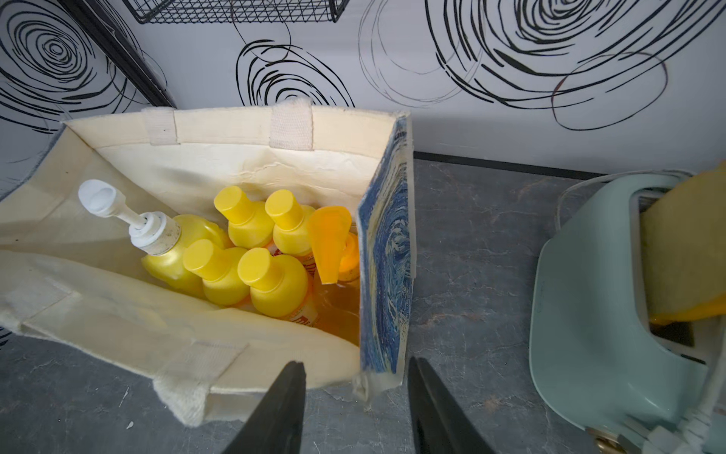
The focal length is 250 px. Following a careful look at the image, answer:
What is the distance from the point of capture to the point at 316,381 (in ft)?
0.409

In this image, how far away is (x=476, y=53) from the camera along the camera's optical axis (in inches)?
15.23

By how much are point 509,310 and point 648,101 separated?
335 millimetres

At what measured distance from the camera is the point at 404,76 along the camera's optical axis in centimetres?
45.5

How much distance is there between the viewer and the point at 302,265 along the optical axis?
245 mm

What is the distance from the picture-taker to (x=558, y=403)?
10.95 inches

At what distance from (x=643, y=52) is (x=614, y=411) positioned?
15.51 inches

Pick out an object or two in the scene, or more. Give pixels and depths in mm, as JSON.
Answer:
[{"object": "amber pump bottle", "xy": [334, 252], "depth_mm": 164}, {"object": "mint toaster", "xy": [608, 315], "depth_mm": 211}]

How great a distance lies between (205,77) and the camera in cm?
62.8

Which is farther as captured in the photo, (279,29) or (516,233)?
(279,29)

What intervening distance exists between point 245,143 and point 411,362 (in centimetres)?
21.8

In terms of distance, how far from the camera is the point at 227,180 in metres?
0.261

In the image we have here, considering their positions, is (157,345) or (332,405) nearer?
(157,345)

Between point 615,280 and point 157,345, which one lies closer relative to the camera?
point 157,345

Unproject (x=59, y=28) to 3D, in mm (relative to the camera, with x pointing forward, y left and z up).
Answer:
(532, 623, 387)

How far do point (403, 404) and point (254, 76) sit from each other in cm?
65.6

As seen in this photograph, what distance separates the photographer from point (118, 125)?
0.849ft

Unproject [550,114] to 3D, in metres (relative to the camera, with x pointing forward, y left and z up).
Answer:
(0.415, -0.320, 0.171)
